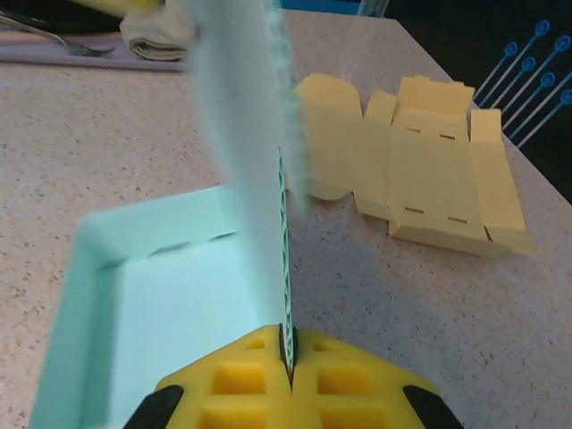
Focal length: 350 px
- farthest of point (96, 253) and point (339, 113): Point (339, 113).
- sensor-to-point (556, 214) distance: 0.428 meters.
- distance from camera to point (508, 20): 0.494 meters.
